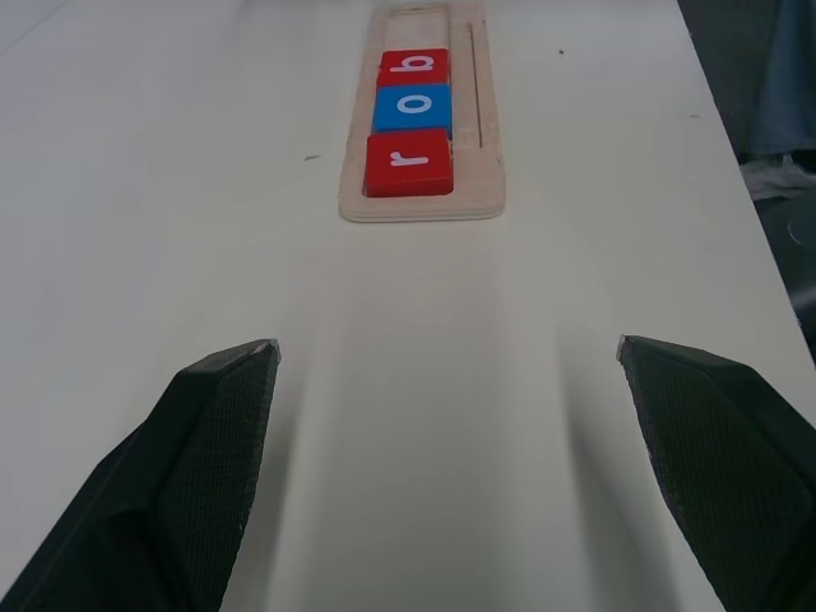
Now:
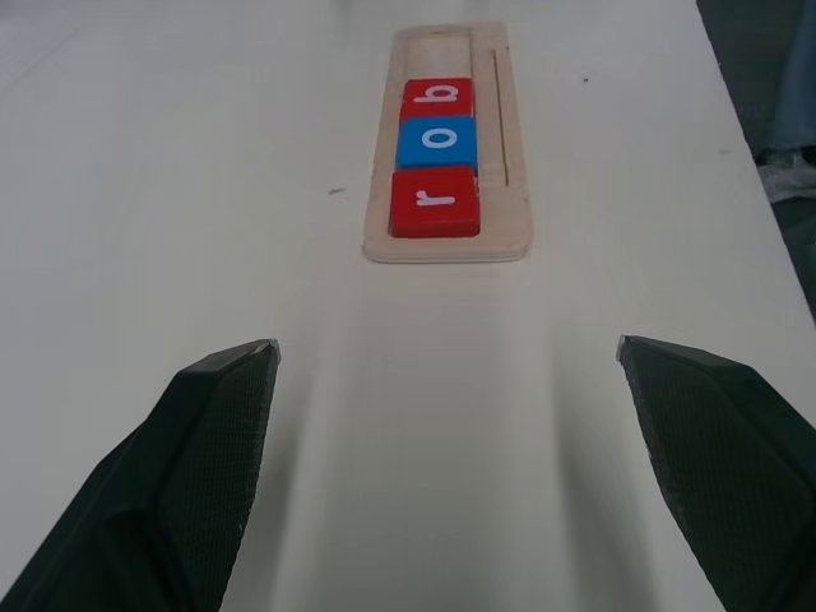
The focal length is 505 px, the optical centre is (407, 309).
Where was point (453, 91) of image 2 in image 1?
[429, 61]
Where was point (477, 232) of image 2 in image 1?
[450, 190]
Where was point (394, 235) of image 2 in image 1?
[369, 194]
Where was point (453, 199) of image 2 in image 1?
[426, 159]
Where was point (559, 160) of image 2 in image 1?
[534, 126]
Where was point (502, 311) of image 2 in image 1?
[476, 266]
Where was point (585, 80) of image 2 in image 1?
[561, 52]
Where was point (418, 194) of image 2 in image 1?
[393, 155]
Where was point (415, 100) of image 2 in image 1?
[391, 69]
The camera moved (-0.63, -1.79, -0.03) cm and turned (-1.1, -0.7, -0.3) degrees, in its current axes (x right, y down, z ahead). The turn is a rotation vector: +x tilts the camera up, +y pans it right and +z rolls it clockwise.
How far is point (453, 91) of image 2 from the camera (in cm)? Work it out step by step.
In image 1: (429, 61)
Lens distortion: small
With the camera's turn undone = (429, 61) rotated by (1.1, 0.7, 0.3) degrees = (437, 49)
Shift in y = 49 - 91 = -42 px
Pixels from centre = 49 - 309 = -260 px
Depth = (focal length × move down - pixels from centre × move ahead) / shift = (505 × (-1.79) - (-260) × (-0.03)) / (-42) = (-903.95 - 7.8) / (-42) = -911.75 / (-42) = 21.7 cm
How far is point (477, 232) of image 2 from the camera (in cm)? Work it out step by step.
In image 1: (450, 190)
Lens distortion: small
With the camera's turn undone = (450, 190) rotated by (1.1, 0.7, 0.3) degrees = (457, 180)
Shift in y = 180 - 232 = -52 px
Pixels from centre = 180 - 309 = -129 px
Depth = (focal length × move down - pixels from centre × move ahead) / shift = (505 × (-1.79) - (-129) × (-0.03)) / (-52) = (-903.95 - 3.87) / (-52) = -907.82 / (-52) = 17.5 cm
